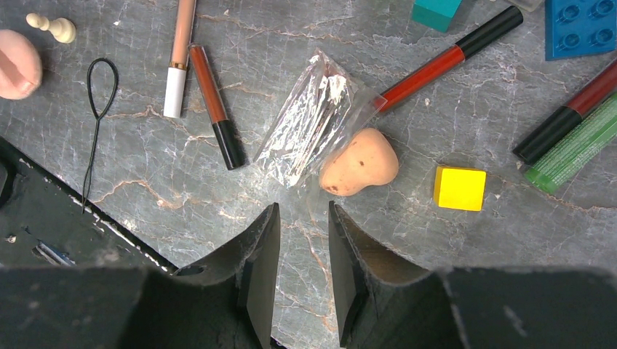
Say the robot moves its gripper 20 cm forward in the direction it's pointing. Would the fingertips end up past where they'd be level with the brown tube @ 217,105? Write 1 for yes and 0 for no. -> 1
Which side is the peach sponge on compared to the black cap @ 493,33 in the image, right or left? -> left
Given that the dark red tube @ 567,113 won't move, must the yellow block @ 460,187 go left or right to reach it? -> right
